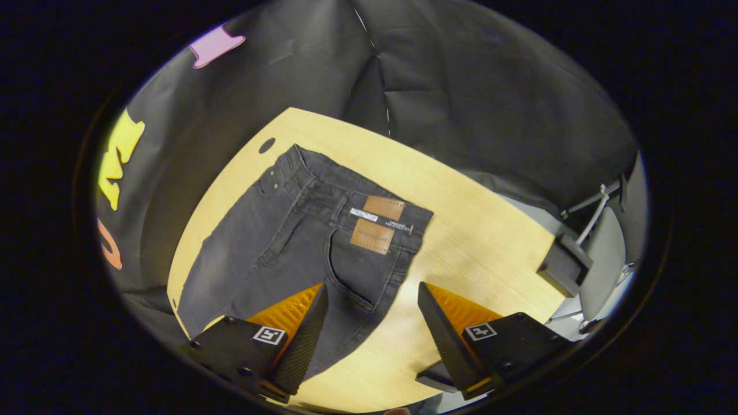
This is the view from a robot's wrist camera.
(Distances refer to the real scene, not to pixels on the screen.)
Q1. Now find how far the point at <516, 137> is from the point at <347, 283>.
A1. Around 30.4 inches, point to point.

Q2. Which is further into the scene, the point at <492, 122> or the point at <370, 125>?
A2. The point at <370, 125> lies farther out.

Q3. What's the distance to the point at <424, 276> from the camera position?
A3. I'd say 6.6 inches.

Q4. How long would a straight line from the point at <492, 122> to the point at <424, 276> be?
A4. It comes to 27.6 inches.

